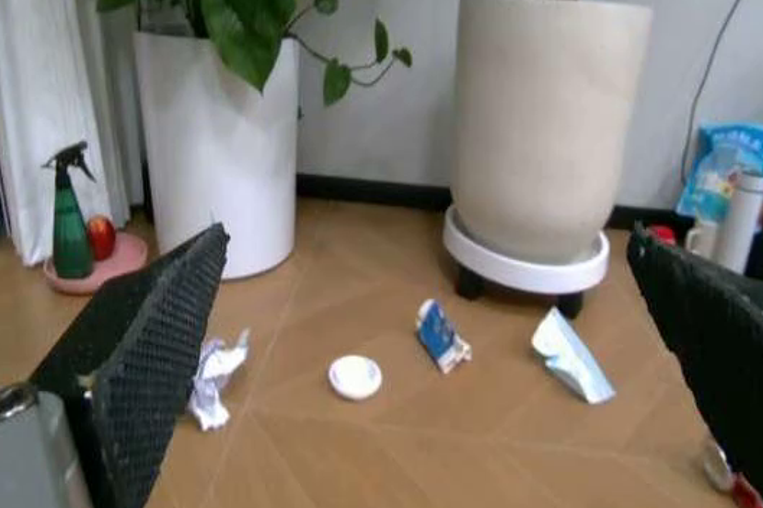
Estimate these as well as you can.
The physical width of the white disc at (354, 380) comes out to ten centimetres.
The blue-and-white packet at (439, 334) appears at a camera distance of ninety-three centimetres.
The camera sees the white disc at (354, 380) at a depth of eighty-five centimetres.
